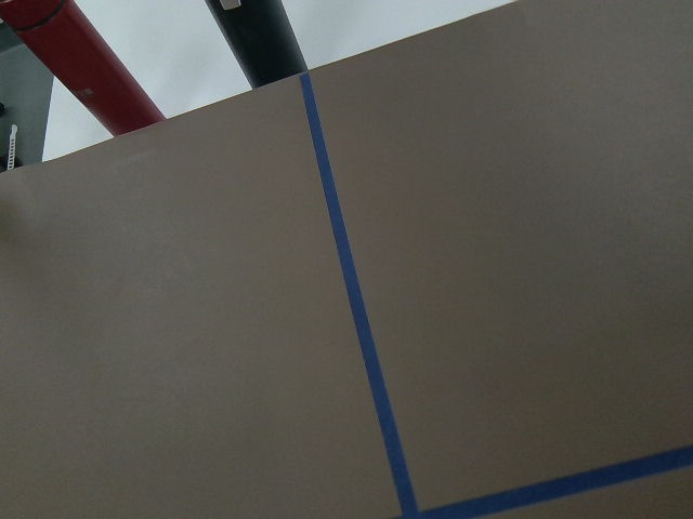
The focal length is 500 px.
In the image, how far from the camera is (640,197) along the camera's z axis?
348mm

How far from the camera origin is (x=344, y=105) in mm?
450

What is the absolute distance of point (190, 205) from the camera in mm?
442

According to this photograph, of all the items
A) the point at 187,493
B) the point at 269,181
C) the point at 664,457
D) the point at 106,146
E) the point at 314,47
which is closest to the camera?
the point at 664,457

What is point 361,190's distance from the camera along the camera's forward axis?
1.332 feet

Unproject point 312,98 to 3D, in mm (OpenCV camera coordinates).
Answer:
(-32, -151, 463)

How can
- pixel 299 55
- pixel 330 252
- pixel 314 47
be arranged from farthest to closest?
pixel 314 47 > pixel 299 55 > pixel 330 252

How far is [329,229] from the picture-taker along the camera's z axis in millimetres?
397

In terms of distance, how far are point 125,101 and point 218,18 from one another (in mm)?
149

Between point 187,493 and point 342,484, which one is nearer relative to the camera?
point 342,484

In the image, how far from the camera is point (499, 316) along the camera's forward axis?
33.6cm

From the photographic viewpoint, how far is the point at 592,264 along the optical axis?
33.6 centimetres

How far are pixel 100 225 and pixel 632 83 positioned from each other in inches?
18.23

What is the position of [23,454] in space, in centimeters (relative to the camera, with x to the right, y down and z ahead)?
(-24.3, 14.5, 37.6)

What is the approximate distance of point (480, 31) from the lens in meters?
0.451

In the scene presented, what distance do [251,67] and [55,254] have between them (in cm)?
27.0

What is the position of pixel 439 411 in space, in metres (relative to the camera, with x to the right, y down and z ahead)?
(0.058, 0.094, 0.318)

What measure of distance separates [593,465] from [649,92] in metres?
0.279

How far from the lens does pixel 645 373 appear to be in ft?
0.984

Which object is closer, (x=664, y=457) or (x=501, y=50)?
(x=664, y=457)

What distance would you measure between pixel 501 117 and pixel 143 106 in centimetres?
40.4

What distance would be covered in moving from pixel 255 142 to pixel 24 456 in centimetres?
31.1
